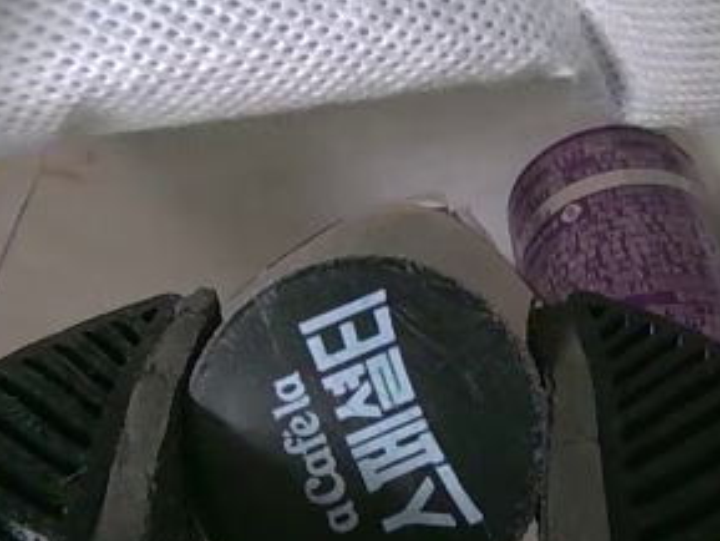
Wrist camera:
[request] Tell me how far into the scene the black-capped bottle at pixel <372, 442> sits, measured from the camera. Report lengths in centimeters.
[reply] 10 centimeters or so.
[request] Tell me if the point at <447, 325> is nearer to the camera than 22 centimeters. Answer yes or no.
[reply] yes
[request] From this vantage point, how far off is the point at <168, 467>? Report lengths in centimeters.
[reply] Close to 9 centimeters.
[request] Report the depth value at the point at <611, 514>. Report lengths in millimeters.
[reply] 78 millimeters or so.
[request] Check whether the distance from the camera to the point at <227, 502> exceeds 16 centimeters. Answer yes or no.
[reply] no
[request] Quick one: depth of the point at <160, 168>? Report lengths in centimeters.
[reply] The depth is 39 centimeters.
